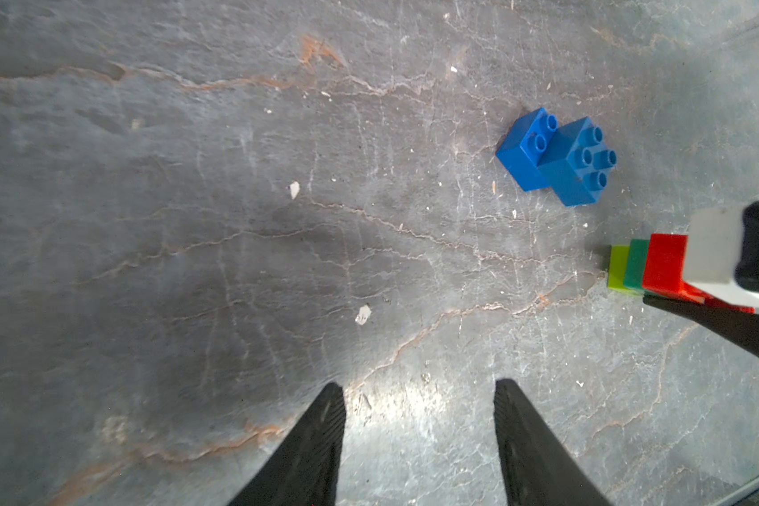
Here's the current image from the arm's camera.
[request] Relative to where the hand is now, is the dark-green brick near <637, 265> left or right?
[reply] Right
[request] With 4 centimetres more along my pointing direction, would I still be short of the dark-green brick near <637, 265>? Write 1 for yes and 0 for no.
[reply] 1
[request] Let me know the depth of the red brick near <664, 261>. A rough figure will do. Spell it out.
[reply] Eighteen centimetres
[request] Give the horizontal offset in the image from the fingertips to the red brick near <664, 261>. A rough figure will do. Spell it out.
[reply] Fifteen centimetres to the right
